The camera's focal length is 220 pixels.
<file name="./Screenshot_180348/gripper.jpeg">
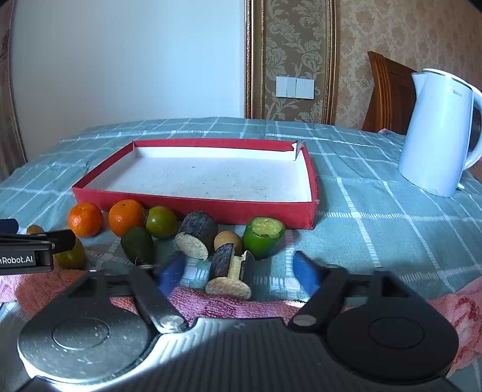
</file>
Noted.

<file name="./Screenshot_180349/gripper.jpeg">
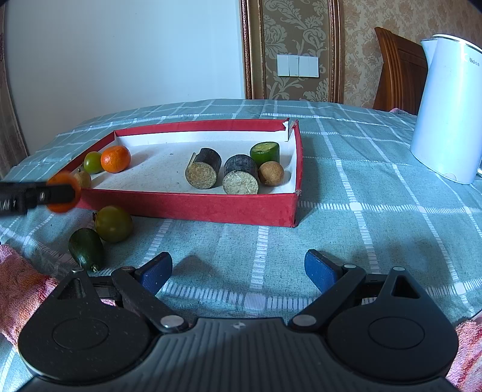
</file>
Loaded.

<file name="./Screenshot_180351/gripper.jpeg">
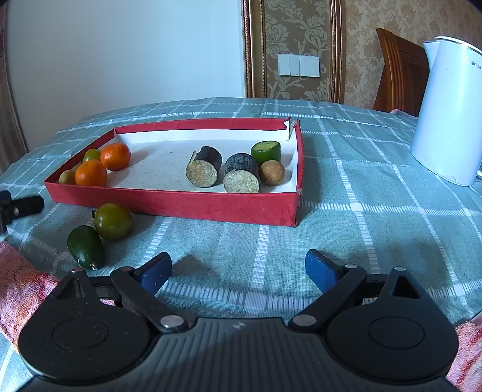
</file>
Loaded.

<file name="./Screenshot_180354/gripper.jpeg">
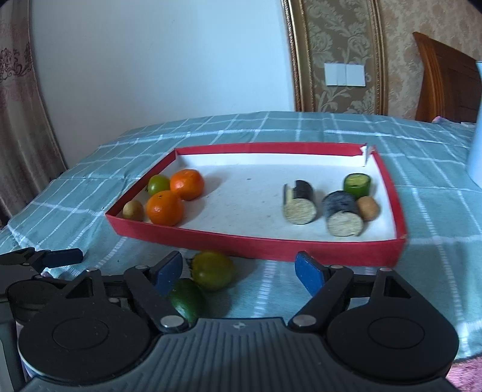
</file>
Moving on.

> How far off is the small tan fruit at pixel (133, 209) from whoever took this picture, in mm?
Roughly 253 millimeters.
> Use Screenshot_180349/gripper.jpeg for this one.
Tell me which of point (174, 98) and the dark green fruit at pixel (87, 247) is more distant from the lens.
Probably point (174, 98).
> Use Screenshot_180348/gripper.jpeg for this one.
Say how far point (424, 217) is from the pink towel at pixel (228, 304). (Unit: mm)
Best guess: 300 millimeters.
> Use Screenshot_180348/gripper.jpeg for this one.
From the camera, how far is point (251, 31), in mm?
686 millimeters, roughly.
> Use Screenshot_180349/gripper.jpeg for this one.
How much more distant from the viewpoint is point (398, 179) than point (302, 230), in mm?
Just about 55 millimeters.
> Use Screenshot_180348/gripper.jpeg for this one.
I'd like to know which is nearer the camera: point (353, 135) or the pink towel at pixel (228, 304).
Looks like the pink towel at pixel (228, 304).
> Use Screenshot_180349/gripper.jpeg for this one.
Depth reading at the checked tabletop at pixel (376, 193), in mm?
Close to 220 millimeters.
